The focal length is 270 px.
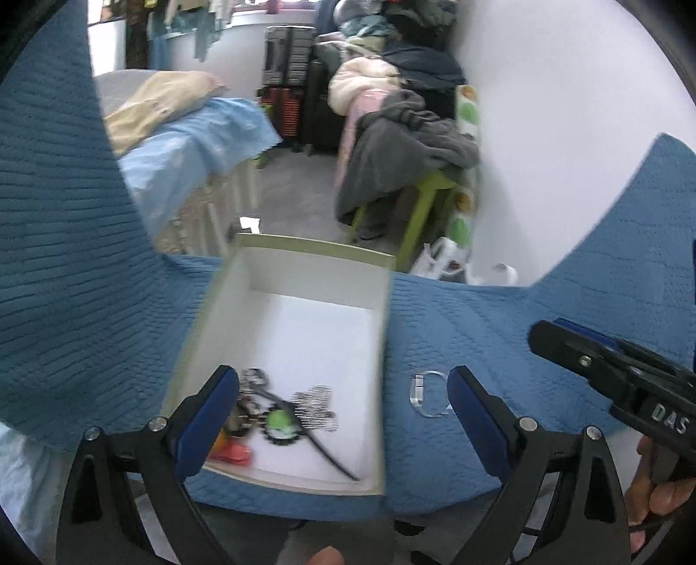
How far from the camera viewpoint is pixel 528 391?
0.35m

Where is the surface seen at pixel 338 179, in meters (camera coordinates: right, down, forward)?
(-0.022, -0.573, 1.289)

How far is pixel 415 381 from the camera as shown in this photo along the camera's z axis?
329 mm

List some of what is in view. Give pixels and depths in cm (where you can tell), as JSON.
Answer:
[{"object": "open pale green box", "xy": [278, 278], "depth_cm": 34.6}, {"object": "blue quilted cover", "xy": [478, 330], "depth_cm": 40.6}, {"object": "clear bangle", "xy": [424, 393]}]

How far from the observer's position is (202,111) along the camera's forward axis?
50.1 cm

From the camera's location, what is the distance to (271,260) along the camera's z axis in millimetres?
320

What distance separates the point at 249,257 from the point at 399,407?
26.1cm

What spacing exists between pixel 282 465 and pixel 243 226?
99.7 centimetres

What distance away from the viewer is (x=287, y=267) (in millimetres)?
328

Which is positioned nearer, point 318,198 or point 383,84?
point 383,84

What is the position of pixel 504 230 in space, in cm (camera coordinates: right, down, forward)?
(50.4, -19.0, 71.3)

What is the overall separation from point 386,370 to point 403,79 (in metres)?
1.12

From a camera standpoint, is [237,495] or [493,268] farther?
[493,268]

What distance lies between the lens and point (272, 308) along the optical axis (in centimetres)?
35.9

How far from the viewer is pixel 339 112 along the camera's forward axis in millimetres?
1097

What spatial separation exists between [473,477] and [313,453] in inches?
8.31

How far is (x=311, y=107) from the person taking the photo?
4.133 ft
